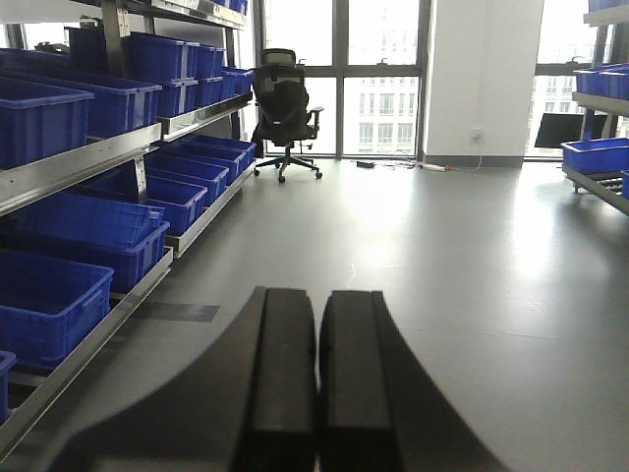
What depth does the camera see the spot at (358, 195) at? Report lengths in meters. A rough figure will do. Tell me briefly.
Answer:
Roughly 3.8 m.
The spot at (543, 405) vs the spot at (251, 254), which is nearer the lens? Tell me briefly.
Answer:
The nearer one is the spot at (543, 405).
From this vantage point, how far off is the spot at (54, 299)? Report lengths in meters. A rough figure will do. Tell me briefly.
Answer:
Its depth is about 1.6 m.
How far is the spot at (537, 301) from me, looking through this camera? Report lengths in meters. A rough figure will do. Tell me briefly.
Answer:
Somewhere near 2.1 m.
